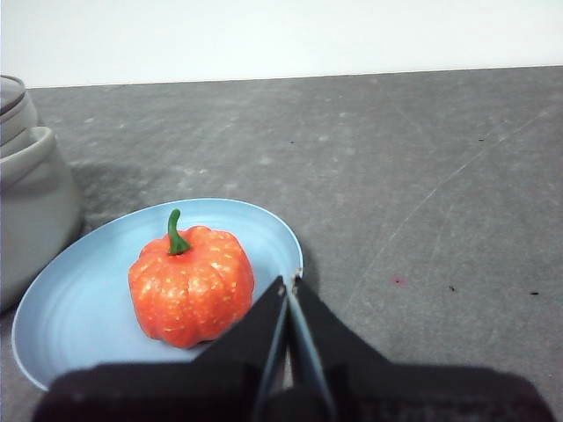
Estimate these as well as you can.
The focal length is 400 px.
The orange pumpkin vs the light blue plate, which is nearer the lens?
the orange pumpkin

